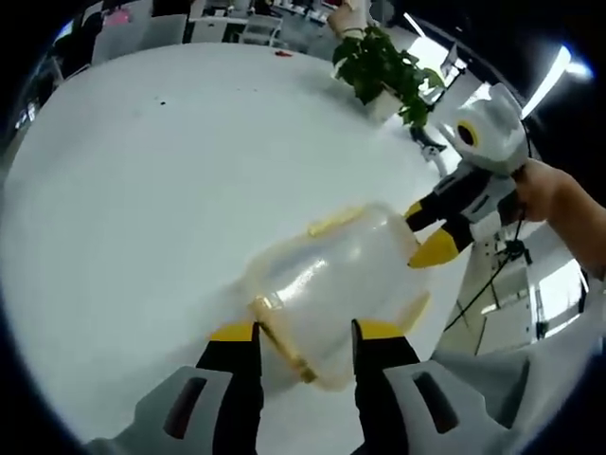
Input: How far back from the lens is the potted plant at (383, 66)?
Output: about 373 mm
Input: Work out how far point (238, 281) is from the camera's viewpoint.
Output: about 177 mm
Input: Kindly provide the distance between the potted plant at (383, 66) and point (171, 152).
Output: about 525 mm
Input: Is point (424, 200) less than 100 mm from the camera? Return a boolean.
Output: false
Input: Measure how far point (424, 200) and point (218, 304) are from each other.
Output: about 245 mm
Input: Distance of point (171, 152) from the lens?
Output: about 207 mm
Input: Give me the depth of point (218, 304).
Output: about 159 mm
